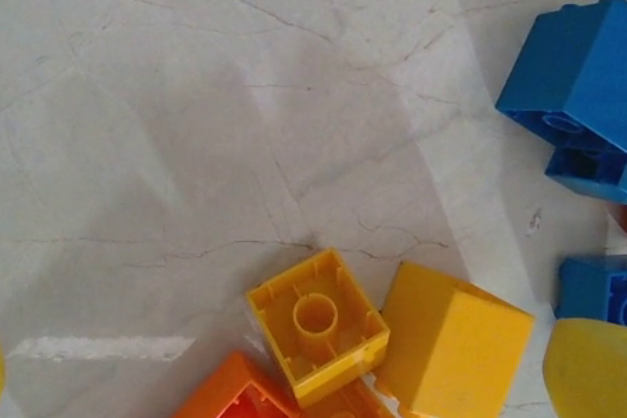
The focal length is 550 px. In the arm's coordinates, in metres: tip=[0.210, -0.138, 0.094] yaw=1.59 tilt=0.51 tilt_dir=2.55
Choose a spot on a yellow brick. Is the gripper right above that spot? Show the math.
Yellow brick: at (316, 324)
Spot straight below the gripper: (193, 248)
Error right in the picture ≈ 0.036 m
Error up in the picture ≈ -0.024 m
Picture right, in the arm's axes = (cos(yaw), sin(yaw)) = (cos(1.59), sin(1.59)) = (-0.019, 1.000)
Picture up, in the arm's axes = (-sin(yaw), cos(yaw)) = (-1.000, -0.019)
Move = error right × picture right + error up × picture up = 0.036 × (-0.019, 1.000) + (-0.024) × (-1.000, -0.019) = (0.023, 0.036) m
Goal = tip + move = (0.210, -0.138) + (0.023, 0.036) = (0.233, -0.102) m
Length of the move = √(0.023² + 0.036²) = 0.043 m
Lined up (within 0.02 m)? 0.043 ≥ 0.02, so no
